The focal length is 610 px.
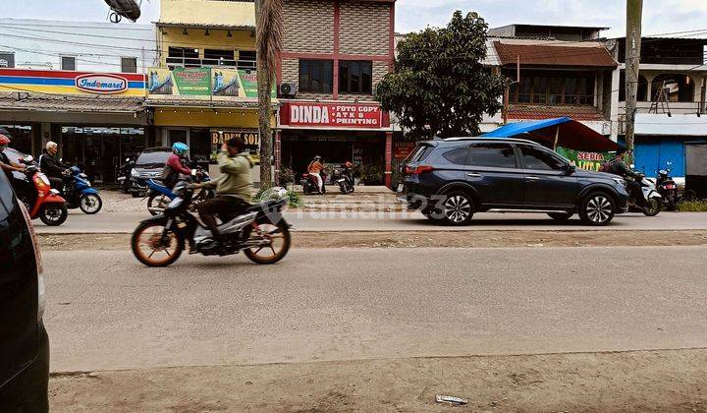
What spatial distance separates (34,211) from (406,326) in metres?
9.39

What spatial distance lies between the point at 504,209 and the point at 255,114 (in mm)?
15930

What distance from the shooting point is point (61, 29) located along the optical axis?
28.3 metres

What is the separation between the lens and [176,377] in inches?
162

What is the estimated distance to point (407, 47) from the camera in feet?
75.0

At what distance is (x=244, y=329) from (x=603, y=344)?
9.79 feet

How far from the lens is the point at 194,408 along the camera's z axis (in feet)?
11.9

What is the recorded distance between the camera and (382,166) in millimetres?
28531

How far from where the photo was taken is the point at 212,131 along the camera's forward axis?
2658 centimetres

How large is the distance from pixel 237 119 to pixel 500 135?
12.9 meters

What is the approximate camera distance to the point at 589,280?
7.25 meters

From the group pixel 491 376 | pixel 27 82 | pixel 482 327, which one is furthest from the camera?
pixel 27 82

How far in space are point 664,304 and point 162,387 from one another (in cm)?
498

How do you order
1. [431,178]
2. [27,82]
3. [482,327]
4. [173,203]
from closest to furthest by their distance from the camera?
[482,327]
[173,203]
[431,178]
[27,82]

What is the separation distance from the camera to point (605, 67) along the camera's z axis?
98.7ft

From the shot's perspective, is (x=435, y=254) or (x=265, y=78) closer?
(x=435, y=254)

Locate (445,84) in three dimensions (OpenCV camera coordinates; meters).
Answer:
(3.39, -4.51, 22.33)

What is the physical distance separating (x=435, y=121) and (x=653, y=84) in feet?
59.7

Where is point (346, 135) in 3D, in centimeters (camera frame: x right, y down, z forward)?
(-34, -333, 2833)

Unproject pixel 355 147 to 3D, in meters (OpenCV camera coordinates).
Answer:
(0.12, -2.81, 28.66)

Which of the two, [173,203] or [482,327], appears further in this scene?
[173,203]

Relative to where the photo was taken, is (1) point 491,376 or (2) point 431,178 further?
(2) point 431,178

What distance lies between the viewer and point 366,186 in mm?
27641
